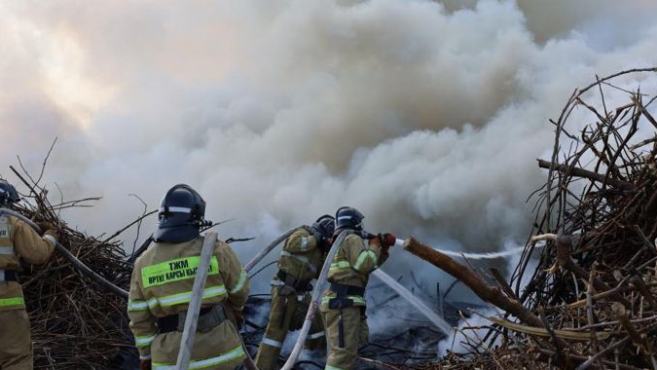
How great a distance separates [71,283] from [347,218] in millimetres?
4165

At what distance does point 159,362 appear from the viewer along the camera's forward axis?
14.8ft

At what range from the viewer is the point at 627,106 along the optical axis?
15.7 ft

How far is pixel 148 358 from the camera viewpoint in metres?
4.77

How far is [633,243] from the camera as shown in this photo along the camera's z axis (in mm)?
4907

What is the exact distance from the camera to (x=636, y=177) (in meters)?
5.32

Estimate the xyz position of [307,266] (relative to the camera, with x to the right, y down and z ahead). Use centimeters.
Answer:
(-30, 114, 866)

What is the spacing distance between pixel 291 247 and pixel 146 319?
4036mm

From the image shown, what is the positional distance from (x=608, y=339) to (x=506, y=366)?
35.1 inches

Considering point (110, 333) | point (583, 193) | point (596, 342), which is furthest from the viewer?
point (110, 333)

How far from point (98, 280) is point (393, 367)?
418 cm

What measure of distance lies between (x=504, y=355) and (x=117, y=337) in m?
6.00

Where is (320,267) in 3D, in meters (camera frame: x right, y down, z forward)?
(-0.11, 1.18, 8.85)

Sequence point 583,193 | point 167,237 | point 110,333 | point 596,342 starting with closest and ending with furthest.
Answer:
point 596,342
point 167,237
point 583,193
point 110,333

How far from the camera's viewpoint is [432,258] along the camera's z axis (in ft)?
8.11

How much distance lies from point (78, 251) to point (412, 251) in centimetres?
745

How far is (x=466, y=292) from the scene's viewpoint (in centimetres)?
1394

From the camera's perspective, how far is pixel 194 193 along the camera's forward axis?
4.80 m

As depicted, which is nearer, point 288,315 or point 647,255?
point 647,255

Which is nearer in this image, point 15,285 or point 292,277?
point 15,285

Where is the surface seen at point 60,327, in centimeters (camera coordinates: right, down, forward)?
(-361, 192, 839)

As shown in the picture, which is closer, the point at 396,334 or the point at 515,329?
the point at 515,329

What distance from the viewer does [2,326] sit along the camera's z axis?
20.6 feet
